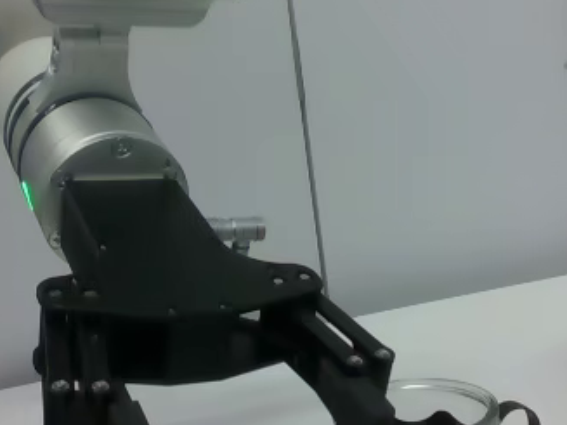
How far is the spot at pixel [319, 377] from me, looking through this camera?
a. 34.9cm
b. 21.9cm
a.
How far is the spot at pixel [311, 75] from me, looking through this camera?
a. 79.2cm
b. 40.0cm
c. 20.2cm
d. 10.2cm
a.
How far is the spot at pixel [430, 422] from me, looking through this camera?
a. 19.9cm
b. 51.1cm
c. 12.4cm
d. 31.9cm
b.
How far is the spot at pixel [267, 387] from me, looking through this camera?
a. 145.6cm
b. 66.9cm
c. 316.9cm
b.
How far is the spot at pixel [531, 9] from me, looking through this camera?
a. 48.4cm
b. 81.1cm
b.
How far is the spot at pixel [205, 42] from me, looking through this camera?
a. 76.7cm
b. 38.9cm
a.
